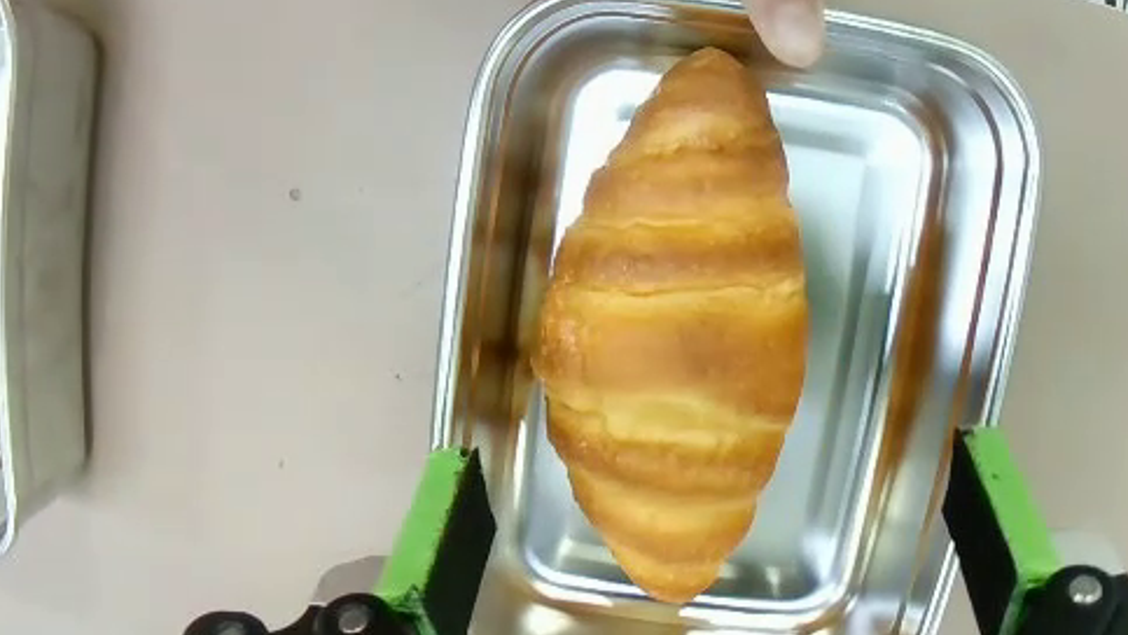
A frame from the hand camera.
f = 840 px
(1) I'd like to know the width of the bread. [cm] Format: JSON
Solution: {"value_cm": 6.3}
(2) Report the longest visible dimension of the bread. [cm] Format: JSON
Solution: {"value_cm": 12.6}
